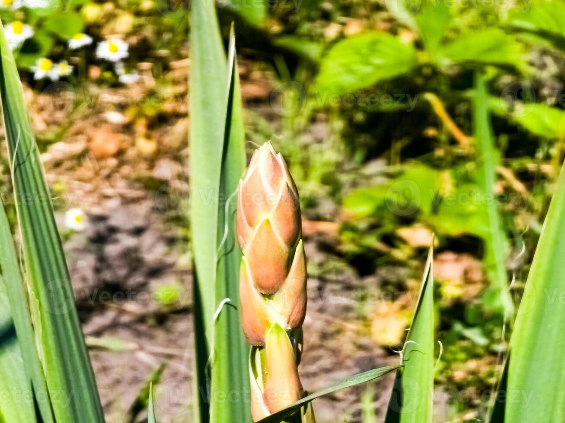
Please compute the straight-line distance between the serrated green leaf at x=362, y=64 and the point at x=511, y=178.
approx. 154 mm
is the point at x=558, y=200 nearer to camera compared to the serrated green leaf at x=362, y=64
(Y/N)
Y
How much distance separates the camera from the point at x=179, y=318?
approx. 657 mm
